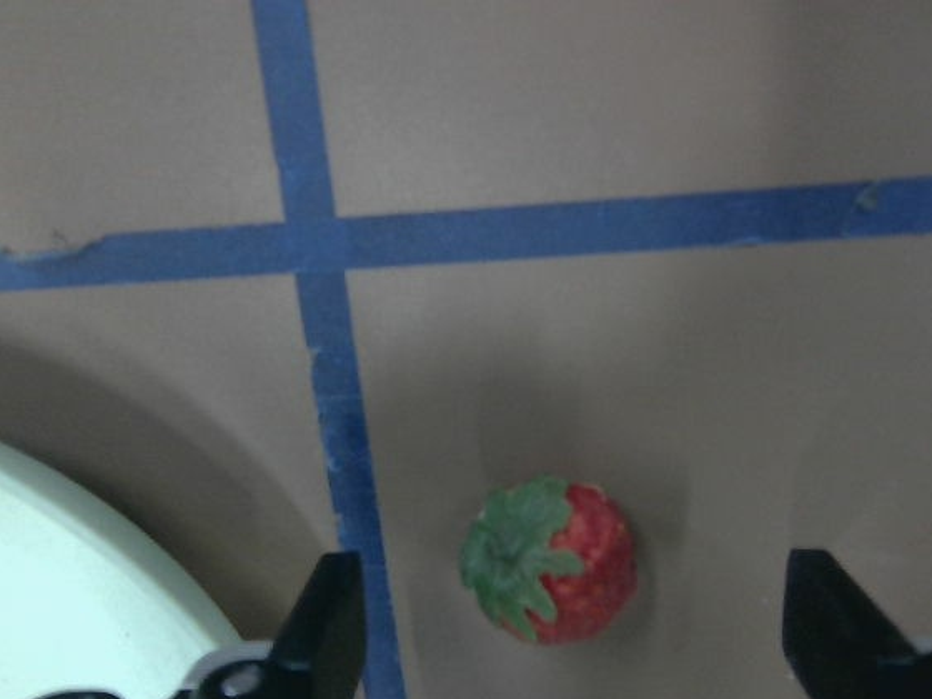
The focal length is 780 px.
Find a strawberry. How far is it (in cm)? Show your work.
Position in the image: (546, 556)
Endpoints: (462, 569), (632, 550)
Apparent size = sqrt((632 - 462)**2 + (569 - 550)**2) = 171 px
Real size ~ 3.2 cm
Distance from the camera = focal length * real size / apparent size = 780 * 3.2 / 171 = 14.6 cm
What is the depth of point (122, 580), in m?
0.163
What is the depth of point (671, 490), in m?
0.158
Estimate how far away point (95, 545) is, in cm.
13.7
